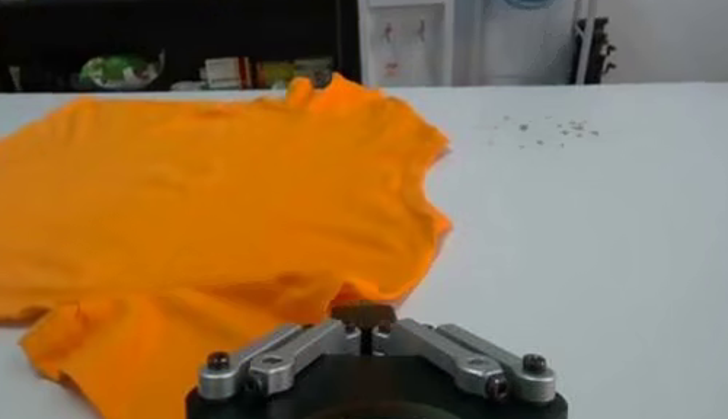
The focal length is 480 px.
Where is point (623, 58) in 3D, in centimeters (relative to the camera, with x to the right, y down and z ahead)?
(99.8, -58.1, 186.8)

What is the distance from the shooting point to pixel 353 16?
1794mm

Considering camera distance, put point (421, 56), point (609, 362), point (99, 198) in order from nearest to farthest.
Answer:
point (609, 362), point (99, 198), point (421, 56)

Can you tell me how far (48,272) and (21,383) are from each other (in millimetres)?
103

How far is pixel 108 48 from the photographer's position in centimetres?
201.5

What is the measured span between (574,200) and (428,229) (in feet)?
0.429

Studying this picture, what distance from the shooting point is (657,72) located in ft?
6.175

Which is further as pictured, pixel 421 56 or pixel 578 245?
pixel 421 56

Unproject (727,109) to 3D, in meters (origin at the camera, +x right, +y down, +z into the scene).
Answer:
(0.401, -0.111, 0.544)

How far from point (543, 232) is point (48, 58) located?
7.965 feet

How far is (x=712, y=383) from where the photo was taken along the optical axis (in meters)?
0.241

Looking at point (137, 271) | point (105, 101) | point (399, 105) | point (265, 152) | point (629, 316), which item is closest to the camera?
point (629, 316)

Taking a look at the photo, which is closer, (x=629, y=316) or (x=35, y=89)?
(x=629, y=316)

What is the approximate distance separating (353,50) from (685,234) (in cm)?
168.0

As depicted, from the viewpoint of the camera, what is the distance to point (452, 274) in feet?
1.053

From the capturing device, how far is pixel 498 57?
73.80 inches

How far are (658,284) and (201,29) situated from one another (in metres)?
2.007

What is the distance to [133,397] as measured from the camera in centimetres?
23.8

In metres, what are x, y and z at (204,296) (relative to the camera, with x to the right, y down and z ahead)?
(-0.101, 0.055, 0.297)

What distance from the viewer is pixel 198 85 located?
1884mm

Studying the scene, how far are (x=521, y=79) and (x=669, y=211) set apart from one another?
1.674 metres

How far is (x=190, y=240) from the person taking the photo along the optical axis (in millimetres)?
366

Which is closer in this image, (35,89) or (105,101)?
(105,101)
